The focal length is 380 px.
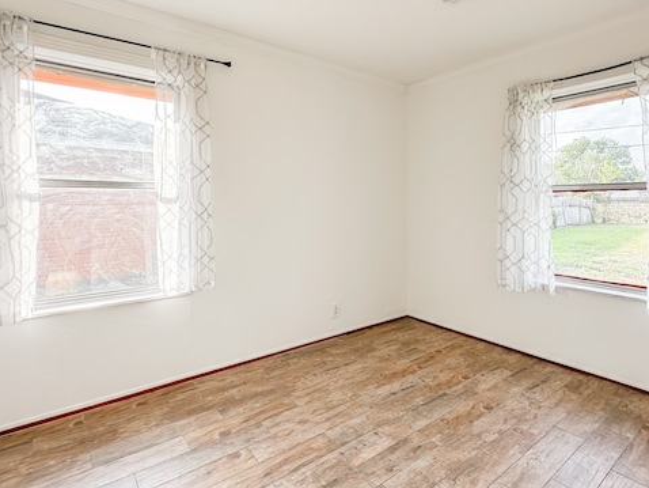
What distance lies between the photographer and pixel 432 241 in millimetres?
3763

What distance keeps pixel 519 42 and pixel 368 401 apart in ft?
9.30

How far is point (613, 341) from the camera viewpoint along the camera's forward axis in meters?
2.46

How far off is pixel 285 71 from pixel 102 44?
125 cm

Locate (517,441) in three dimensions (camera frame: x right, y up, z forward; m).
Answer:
(1.03, -1.04, 1.95)

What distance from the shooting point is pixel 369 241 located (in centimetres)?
378

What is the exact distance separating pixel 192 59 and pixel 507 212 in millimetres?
2569

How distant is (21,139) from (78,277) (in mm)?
840

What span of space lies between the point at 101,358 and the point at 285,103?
221 cm

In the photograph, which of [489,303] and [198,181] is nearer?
[198,181]

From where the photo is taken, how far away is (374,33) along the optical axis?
2.71 m

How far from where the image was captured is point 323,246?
347 centimetres

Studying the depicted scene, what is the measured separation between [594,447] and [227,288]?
8.20 feet

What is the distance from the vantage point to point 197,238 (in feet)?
8.91

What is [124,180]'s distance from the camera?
261cm

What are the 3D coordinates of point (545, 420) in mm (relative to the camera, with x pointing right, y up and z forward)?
(1289, -1023, 2114)

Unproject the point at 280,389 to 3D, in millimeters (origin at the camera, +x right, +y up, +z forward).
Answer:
(-280, -979, 2675)

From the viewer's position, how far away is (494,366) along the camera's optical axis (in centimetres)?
283

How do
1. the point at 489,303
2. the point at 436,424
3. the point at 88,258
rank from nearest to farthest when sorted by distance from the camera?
the point at 436,424 < the point at 88,258 < the point at 489,303

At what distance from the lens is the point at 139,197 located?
2682 mm

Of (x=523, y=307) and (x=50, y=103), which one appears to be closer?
(x=50, y=103)

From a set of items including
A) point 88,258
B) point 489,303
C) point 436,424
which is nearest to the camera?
point 436,424

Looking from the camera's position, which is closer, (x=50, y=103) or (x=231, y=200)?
(x=50, y=103)
